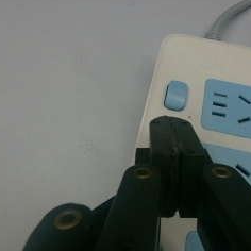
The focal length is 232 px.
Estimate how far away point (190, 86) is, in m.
0.133
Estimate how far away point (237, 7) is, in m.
0.203
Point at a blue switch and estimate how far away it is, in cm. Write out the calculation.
Pixel: (175, 95)
Edges: (166, 94), (186, 97)
Span in the image = √((186 - 166)² + (97 - 94)²) = 20 px
Real span ≈ 1.1 cm
Depth = focal length · real span / span in the image = 232 · 1.1 / 20 = 12.8 cm
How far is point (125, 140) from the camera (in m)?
0.149
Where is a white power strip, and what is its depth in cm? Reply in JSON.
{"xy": [212, 64], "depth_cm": 14.2}
